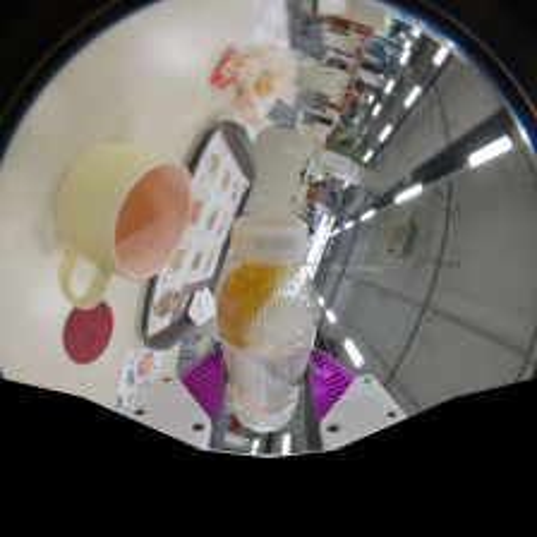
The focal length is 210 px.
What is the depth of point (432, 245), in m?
3.26
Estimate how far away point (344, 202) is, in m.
7.64
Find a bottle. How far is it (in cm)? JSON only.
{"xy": [267, 310], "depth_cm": 8.9}
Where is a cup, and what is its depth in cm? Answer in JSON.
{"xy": [142, 195], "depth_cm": 14.3}
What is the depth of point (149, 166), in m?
0.09
